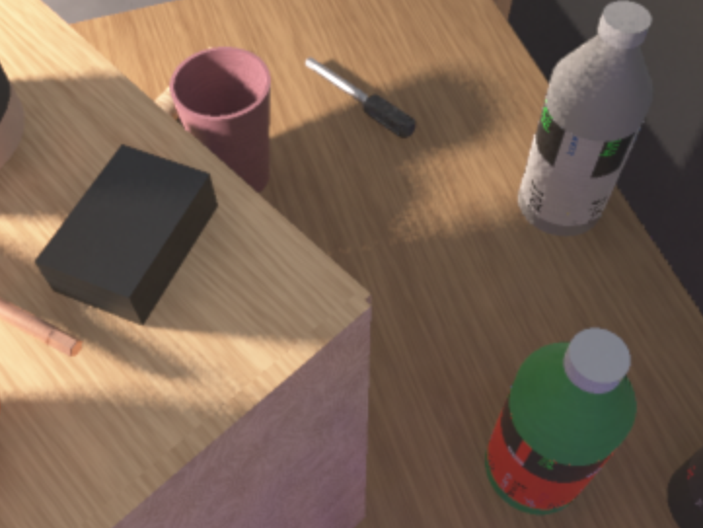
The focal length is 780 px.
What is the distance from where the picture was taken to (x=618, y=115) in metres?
0.523

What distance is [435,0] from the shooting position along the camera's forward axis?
0.796 metres

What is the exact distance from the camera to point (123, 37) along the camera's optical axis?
30.31 inches

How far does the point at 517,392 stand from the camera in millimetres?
437

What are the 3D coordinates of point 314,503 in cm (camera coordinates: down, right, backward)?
(12.2, -1.9, -40.0)

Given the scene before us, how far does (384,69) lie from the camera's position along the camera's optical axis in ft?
2.442

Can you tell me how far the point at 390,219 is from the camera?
2.137ft

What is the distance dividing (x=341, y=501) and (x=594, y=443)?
14.2 cm

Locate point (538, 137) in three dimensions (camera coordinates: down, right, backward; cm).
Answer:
(-9.5, 14.1, -58.6)

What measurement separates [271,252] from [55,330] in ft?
0.261

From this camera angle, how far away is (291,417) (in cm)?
29.2

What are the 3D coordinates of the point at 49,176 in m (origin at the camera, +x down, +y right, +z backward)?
(-0.035, -0.120, -0.310)

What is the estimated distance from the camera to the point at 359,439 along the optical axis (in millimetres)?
383

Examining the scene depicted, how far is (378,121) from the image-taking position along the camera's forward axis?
0.696 m
